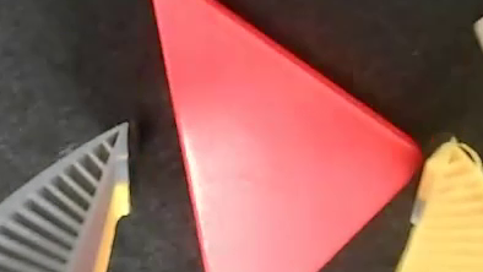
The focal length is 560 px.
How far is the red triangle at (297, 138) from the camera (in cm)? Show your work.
True size ≈ 4.1 cm
Opposite edges: (184, 160), (386, 121)
Size in the image = √((386 - 184)² + (160 - 121)²) = 206 px
Distance = focal length · true size / size in the image = 560 · 4.1 / 206 = 11.1 cm
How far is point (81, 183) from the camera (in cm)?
10.8
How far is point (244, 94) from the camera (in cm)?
10.8
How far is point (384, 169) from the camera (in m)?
0.113
